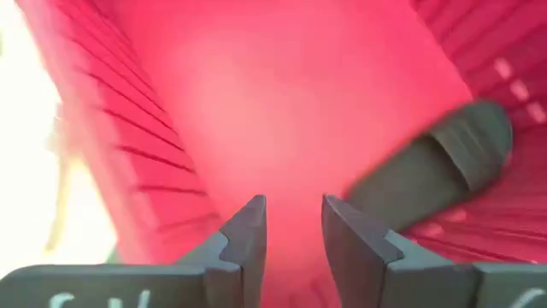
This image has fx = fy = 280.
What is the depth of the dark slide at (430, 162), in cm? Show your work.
Actual size ≈ 9.1 cm
Edge pixels: (413, 139), (460, 202)
Size in pixels = √((460 − 413)² + (202 − 139)²) = 79 px
Depth = focal length × actual size / size in pixels = 280 × 9.1 / 79 = 32.3 cm
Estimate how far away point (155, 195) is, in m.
0.21
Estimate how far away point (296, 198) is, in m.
0.37
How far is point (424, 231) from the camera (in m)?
0.31
